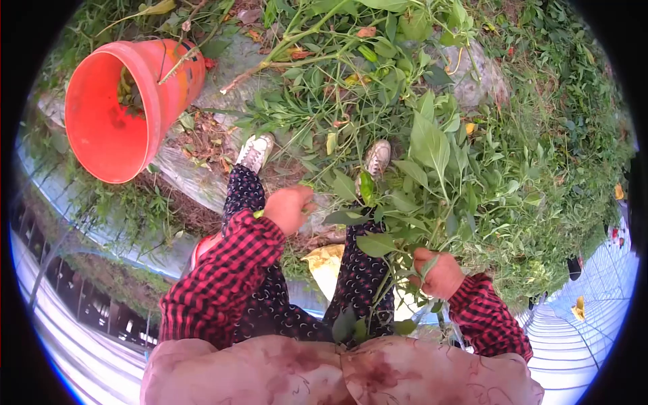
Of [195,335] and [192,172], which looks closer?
[195,335]

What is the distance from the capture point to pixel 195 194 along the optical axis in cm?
74.8

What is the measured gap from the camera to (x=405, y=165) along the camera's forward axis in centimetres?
38.5

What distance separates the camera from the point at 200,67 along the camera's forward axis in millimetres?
422

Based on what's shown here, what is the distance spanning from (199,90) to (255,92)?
200mm

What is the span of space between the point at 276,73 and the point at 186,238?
3.186 feet

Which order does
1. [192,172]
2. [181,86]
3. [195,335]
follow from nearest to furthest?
[195,335]
[181,86]
[192,172]

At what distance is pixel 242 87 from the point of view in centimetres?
50.6

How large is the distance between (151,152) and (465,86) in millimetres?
884

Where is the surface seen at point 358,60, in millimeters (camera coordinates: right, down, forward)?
(90, -407, 482)

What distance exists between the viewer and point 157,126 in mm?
264

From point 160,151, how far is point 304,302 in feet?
3.858

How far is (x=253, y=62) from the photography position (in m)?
0.457

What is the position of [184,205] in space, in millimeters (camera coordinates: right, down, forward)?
(-689, 6, 834)

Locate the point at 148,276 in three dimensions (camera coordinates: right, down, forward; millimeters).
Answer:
(-1851, 752, 1457)

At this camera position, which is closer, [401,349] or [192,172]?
[401,349]

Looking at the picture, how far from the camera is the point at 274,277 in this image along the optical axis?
442mm

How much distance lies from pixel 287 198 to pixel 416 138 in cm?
24.4

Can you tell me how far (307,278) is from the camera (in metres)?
1.205

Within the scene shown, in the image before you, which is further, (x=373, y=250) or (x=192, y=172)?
(x=192, y=172)

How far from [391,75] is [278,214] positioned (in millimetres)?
510

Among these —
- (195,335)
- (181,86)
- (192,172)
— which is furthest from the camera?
(192,172)

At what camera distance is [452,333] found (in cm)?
38.6
